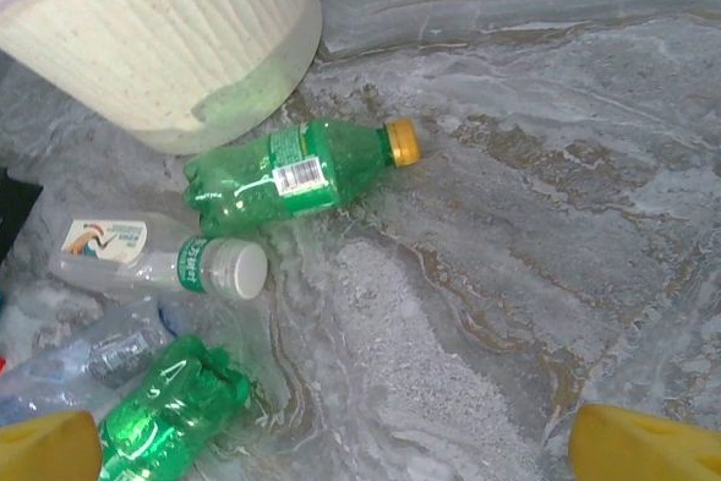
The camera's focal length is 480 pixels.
[request] Could you check whether the gripper is right or left of the green bottle at <309, 168> in this image?
A: right
B: left
[reply] A: right
[request] State whether the white-capped bottle at <124, 251> appears to the right or left of the fingertips in the image.
A: right
B: left
[reply] B: left
[request] Would the fingertips move past the white-capped bottle at <124, 251> with the gripper advancing 20 in?
A: No
B: Yes
[reply] B: Yes
[request] Does moving the gripper forward 22 in result in the fingertips passing the green bottle at <309, 168>?
A: No
B: Yes
[reply] B: Yes
[request] If the robot picked up the white-capped bottle at <124, 251>, which way would it have to carry it in the image to reach the green bottle at <309, 168>, down or up?
A: down
B: up
[reply] B: up
